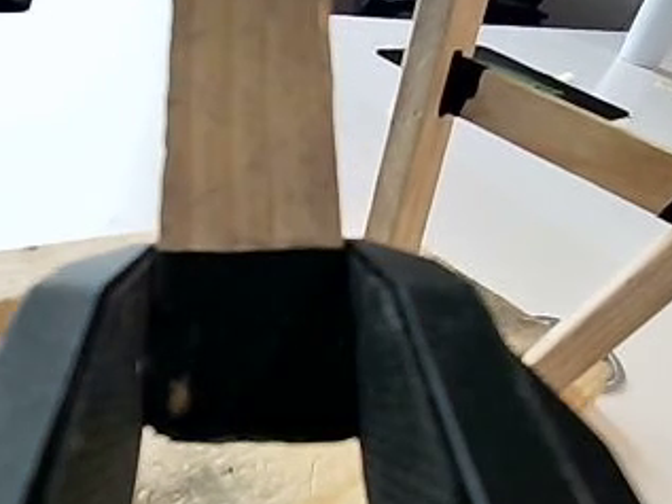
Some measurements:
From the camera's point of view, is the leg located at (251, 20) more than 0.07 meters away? Yes.
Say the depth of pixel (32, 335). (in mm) Roughly 67 millimeters.
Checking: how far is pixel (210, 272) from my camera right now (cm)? Roughly 9.4 centimeters.
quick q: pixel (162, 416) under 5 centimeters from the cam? No.
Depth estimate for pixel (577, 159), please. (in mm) Roughly 293 millimeters.
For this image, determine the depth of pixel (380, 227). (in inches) Roughly 12.9 inches.
